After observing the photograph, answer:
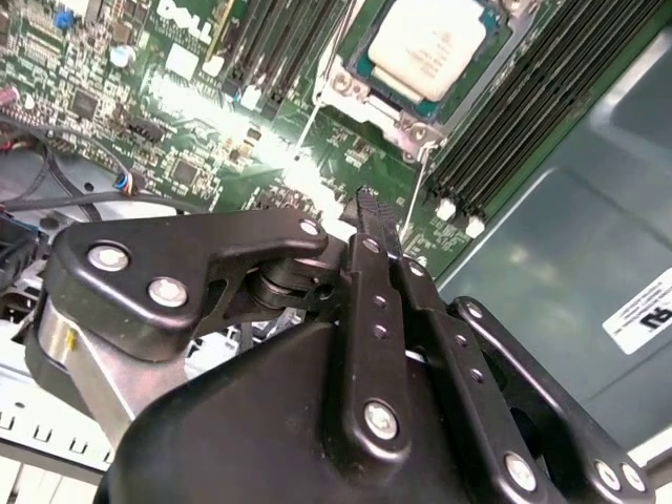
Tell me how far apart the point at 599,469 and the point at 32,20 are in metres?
0.27

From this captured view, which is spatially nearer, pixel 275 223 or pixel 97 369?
pixel 97 369

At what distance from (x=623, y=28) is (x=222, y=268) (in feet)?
0.71

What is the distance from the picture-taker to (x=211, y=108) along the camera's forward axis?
8.37 inches

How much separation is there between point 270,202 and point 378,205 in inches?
3.70

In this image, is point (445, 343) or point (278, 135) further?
point (278, 135)

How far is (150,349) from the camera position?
0.220ft

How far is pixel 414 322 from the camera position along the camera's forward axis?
0.10m

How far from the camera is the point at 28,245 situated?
7.54 inches

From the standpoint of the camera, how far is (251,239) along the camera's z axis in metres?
0.10

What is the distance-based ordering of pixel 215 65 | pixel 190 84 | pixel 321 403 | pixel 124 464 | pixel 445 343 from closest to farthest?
1. pixel 124 464
2. pixel 321 403
3. pixel 445 343
4. pixel 215 65
5. pixel 190 84

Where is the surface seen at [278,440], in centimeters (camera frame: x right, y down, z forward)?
(-0.8, 2.7, 6.0)

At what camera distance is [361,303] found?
0.09 m

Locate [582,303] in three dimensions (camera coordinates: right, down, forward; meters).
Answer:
(0.099, 0.021, 0.164)

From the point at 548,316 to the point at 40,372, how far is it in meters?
0.18

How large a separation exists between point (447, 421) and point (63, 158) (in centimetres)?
25.6

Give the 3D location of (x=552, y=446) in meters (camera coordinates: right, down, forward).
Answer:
(0.048, 0.043, 0.091)

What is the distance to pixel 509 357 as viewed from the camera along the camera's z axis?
0.346 ft

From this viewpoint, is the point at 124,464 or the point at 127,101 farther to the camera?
the point at 127,101

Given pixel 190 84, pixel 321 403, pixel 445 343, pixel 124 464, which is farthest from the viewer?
pixel 190 84

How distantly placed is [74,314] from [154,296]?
0.01m

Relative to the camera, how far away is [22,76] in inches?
8.09

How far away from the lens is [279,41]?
0.19 metres
